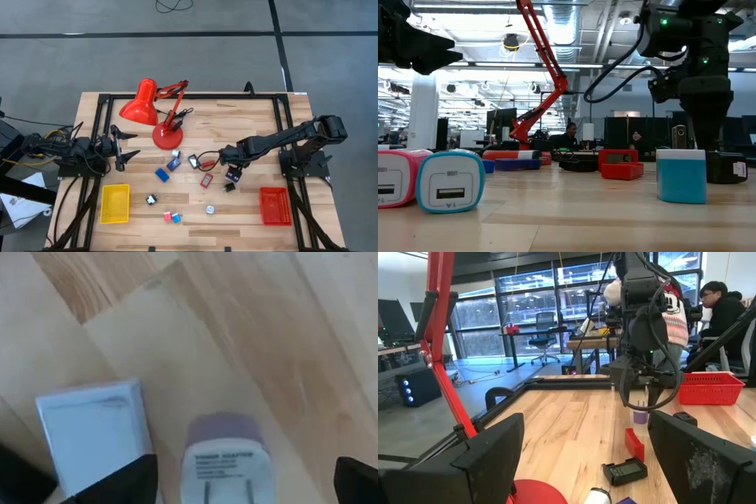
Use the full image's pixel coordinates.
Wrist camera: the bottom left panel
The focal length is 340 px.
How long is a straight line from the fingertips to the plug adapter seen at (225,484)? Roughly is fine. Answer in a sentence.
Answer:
The straight-line distance between the gripper tips and the plug adapter seen at (225,484) is 1cm.
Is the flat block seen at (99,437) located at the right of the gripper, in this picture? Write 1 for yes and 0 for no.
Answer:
0
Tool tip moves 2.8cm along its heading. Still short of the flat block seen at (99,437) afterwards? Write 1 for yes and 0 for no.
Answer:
0
